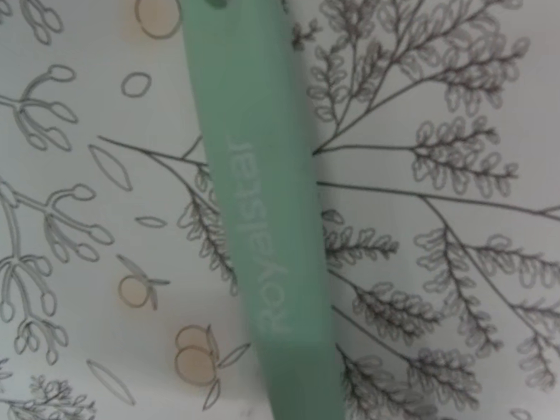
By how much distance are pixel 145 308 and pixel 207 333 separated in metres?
0.015

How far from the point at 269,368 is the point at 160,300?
0.029m

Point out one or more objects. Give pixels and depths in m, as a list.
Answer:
- mint-green rubbery spatula handle (254, 163): 0.086 m

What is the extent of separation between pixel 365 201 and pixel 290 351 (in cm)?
3.0

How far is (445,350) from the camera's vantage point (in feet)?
0.316

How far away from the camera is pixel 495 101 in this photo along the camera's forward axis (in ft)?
0.265

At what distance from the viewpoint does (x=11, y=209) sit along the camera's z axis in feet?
0.367

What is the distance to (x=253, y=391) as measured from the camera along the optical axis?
11.0cm

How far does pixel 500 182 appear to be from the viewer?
85 mm

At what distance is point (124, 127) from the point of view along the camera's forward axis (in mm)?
100

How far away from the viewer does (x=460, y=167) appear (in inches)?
3.37

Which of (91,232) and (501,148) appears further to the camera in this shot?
(91,232)

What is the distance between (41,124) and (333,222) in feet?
0.209

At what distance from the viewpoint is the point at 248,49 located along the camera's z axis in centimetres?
8.2

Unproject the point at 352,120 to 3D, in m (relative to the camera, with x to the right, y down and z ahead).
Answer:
(0.014, -0.016, 0.088)

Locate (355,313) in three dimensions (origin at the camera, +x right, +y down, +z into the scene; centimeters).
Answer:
(1.6, 1.9, 9.9)

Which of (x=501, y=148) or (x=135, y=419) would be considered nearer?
(x=501, y=148)
